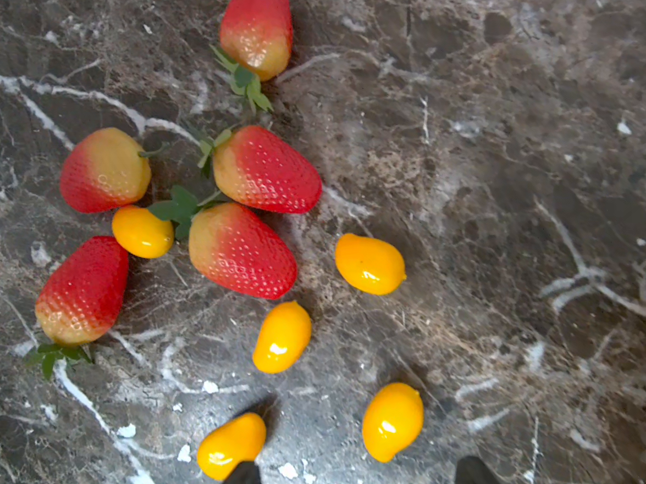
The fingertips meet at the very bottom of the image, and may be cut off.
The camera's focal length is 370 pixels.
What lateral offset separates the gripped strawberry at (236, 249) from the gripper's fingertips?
Left by 6.1 centimeters.
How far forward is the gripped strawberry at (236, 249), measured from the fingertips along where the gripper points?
11.2 centimeters.
